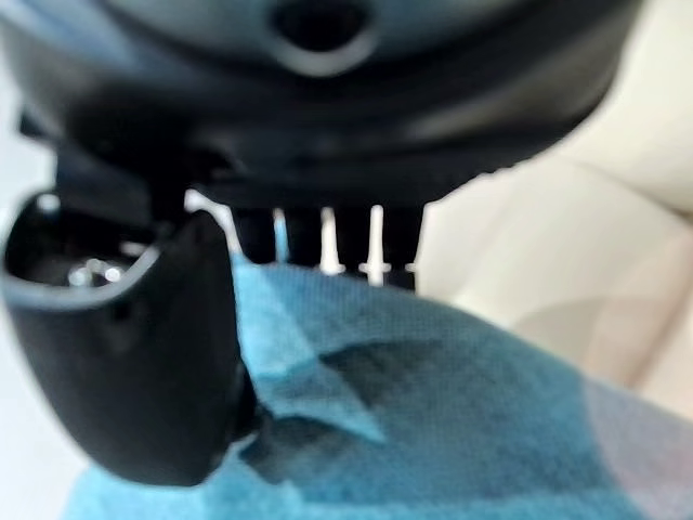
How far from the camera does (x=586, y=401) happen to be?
4.05 inches

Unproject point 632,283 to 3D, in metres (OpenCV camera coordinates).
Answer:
(0.264, 0.012, 0.298)

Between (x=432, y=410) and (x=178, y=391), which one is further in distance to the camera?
(x=432, y=410)

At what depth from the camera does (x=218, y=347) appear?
0.252ft

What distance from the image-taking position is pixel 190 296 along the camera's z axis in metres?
0.068

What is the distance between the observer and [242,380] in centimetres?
8.8

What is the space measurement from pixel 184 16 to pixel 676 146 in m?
0.356

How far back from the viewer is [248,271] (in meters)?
0.110

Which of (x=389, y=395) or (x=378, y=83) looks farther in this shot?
(x=389, y=395)

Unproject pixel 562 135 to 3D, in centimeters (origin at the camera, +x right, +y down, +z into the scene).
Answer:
(4.4, -2.7, 6.5)

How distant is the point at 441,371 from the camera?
0.103 meters

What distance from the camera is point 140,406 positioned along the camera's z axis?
0.226 ft

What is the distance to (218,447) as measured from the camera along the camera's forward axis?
0.278 ft

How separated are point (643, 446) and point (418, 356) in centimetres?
7.1

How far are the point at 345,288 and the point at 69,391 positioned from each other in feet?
0.240

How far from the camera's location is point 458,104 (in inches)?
2.01

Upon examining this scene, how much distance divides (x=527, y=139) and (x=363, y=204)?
3.8 cm

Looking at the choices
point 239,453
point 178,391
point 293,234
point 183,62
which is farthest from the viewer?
point 293,234

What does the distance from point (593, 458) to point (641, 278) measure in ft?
0.944

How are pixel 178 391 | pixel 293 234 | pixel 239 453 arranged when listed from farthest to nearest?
pixel 293 234
pixel 239 453
pixel 178 391

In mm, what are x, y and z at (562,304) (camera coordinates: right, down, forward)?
(209, 33, 313)

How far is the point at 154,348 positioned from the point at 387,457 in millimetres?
70

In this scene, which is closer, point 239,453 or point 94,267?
point 94,267
